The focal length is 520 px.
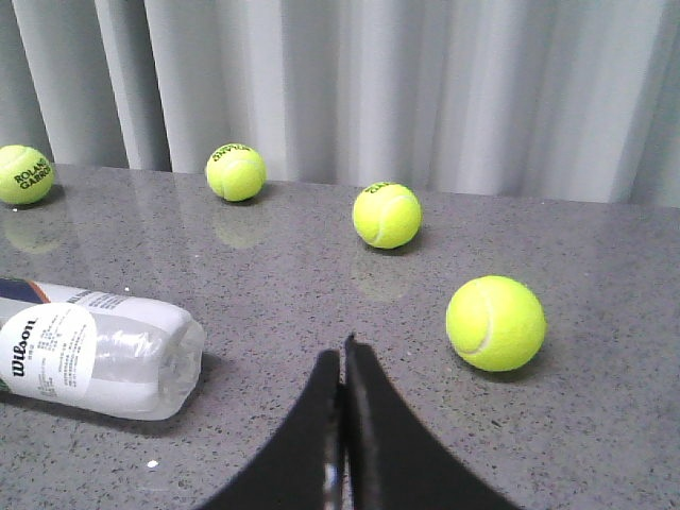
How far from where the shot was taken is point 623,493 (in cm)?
28.8

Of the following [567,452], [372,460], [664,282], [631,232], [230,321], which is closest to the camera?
[372,460]

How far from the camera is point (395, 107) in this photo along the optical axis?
2.013ft

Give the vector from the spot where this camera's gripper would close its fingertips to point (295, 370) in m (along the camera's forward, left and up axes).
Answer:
(0.256, 0.035, -0.059)

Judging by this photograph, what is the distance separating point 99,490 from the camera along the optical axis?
0.956 feet

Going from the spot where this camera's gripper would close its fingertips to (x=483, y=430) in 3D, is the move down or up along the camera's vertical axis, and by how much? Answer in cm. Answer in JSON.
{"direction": "down", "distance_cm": 8.5}

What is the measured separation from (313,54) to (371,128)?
10.8 centimetres

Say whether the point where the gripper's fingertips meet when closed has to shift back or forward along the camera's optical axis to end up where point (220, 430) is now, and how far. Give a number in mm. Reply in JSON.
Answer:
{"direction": "forward", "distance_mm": 210}

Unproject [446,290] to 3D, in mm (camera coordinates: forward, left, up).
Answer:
(462, -91, -41)

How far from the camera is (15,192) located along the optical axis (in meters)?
0.584

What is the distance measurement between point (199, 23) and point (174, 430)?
487 mm

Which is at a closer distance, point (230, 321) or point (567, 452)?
point (567, 452)

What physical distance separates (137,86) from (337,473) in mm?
691

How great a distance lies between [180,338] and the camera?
0.326 m

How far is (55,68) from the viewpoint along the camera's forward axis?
66.5cm

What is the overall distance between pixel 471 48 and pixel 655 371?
375 millimetres

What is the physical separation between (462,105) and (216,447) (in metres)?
0.461

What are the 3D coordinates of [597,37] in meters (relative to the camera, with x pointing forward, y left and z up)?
(0.549, -0.265, 0.215)

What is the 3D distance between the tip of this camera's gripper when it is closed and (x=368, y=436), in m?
0.038

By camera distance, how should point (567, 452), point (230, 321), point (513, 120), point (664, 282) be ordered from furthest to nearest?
1. point (513, 120)
2. point (664, 282)
3. point (230, 321)
4. point (567, 452)

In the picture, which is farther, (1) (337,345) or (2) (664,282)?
(2) (664,282)

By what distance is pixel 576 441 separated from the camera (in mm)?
319

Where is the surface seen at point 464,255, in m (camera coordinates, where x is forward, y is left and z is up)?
(0.517, -0.120, -0.012)

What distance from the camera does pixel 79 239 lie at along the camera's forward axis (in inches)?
21.52

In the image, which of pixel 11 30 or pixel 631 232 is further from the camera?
pixel 11 30

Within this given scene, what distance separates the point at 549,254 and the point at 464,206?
13.0cm

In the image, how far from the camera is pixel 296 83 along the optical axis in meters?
0.625
